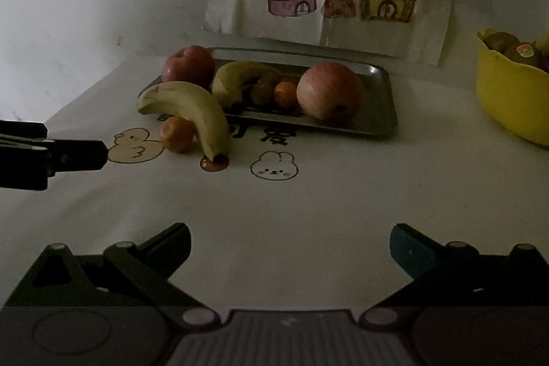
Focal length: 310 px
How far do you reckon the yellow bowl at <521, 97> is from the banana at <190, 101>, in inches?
It comes to 14.1 in.

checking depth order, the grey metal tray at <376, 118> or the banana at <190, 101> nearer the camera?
The banana is the nearer one.

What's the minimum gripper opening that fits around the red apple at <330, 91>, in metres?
Maybe 0.066 m.

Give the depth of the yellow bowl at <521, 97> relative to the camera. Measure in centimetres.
Depth: 27.8 cm.

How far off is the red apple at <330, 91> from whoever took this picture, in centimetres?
Estimated at 29.2 cm.

